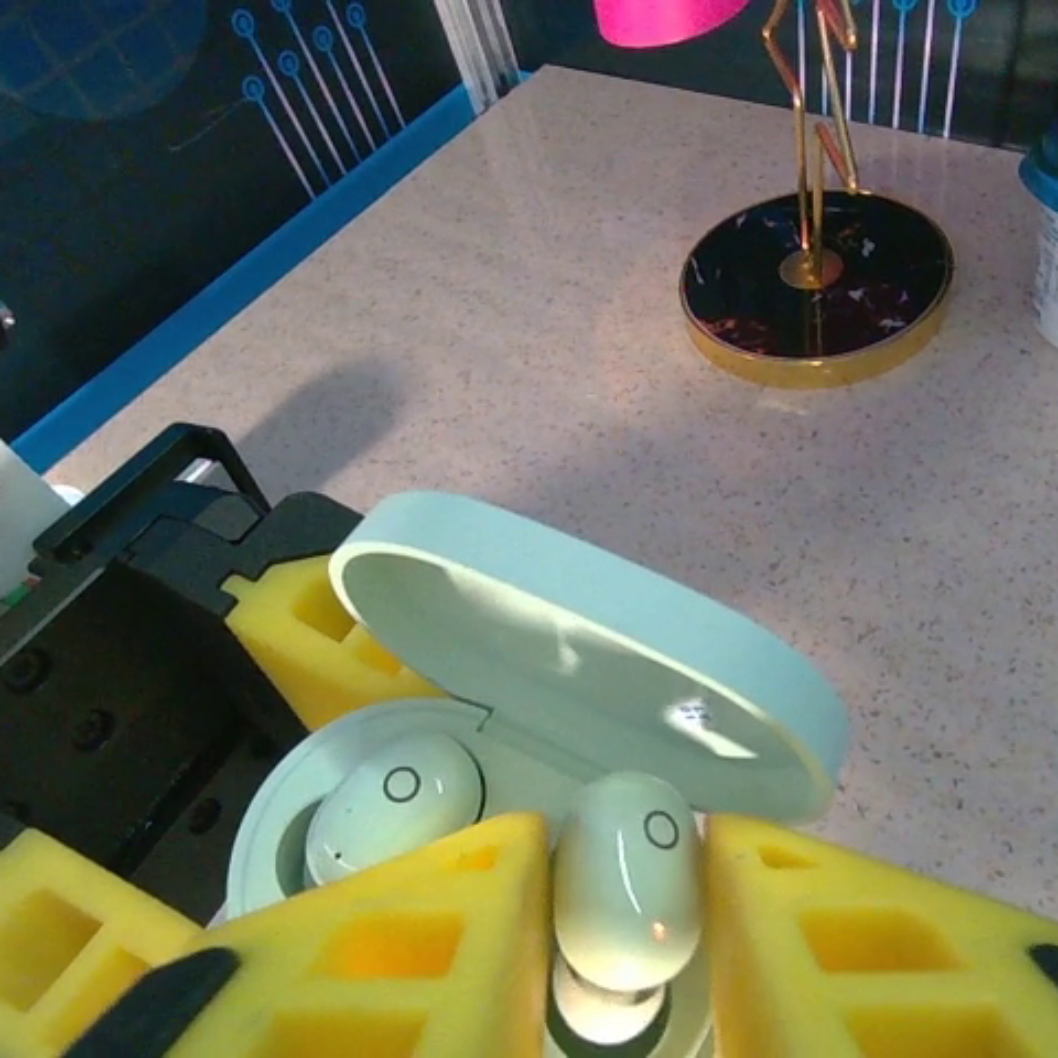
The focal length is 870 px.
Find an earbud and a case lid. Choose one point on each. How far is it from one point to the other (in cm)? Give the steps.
Earbud: at (417, 792), depth ≈ 9.8 cm
Case lid: at (450, 600), depth ≈ 10.2 cm
Difference across the image ≈ 2.2 cm
Depth difference = 10.2 - 9.8 = 0.4 cm
Distance = sqrt(difference across the image^2 + depth difference^2) = sqrt(2.2^2 + 0.4^2) = 2.2 cm
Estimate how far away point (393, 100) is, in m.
0.751
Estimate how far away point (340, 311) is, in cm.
61.1
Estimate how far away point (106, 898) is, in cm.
9.8
